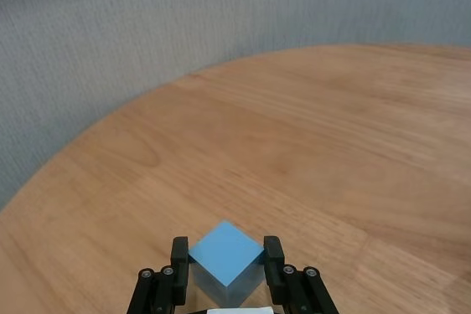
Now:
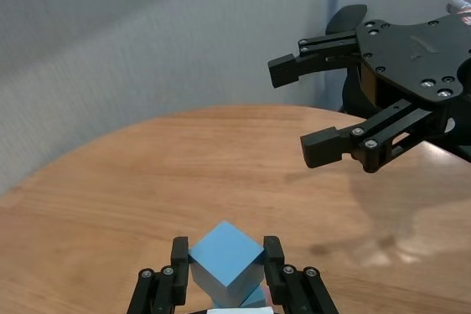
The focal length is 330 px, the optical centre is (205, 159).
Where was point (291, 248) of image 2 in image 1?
out of view
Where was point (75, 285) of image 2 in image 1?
[276, 173]
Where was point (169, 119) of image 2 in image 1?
[372, 47]
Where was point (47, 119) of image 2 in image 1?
[242, 13]
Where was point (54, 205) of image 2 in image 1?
[240, 97]
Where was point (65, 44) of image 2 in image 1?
out of view
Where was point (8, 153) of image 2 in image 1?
[199, 36]
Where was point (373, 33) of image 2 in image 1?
out of view
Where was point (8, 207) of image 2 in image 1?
[188, 89]
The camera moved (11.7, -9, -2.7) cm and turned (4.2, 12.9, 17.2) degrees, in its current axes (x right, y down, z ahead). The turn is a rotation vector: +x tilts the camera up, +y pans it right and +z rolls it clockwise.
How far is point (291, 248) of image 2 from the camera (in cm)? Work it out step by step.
Match in image 1: out of view, so can't triangulate
Depth by eye ≈ 27.2 cm
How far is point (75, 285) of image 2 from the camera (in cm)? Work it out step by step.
Match in image 1: (276, 173)
Lens distortion: small
Corrected for the turn = (276, 173) rotated by (-4.2, -12.9, -17.2) degrees = (206, 186)
Shift in x = 206 − 75 = 131 px
Pixels from centre = 206 − 205 = 1 px
Depth = (focal length × move right − pixels from centre × move ahead) / shift = (330 × 11.7 − 1 × (-2.7)) / 131 = (3861 − (-2.7)) / 131 = 3863.7 / 131 = 29.5 cm
